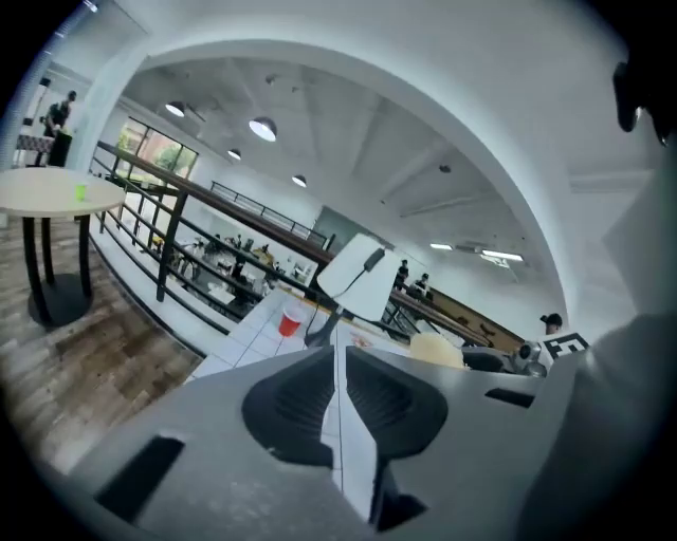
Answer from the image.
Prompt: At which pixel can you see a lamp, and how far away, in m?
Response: (360, 276), 0.4 m

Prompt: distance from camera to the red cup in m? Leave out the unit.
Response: 0.4

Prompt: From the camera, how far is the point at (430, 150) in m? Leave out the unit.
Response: 2.5

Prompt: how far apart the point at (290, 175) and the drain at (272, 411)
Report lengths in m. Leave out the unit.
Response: not in frame

